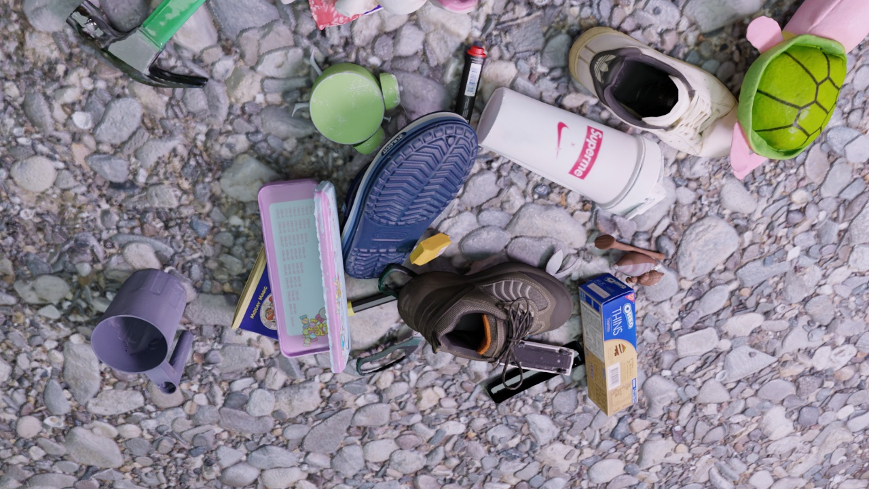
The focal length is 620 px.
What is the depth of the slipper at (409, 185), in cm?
70.5
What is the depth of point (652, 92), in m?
0.637
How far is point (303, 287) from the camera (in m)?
0.650
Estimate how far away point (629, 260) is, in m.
0.797
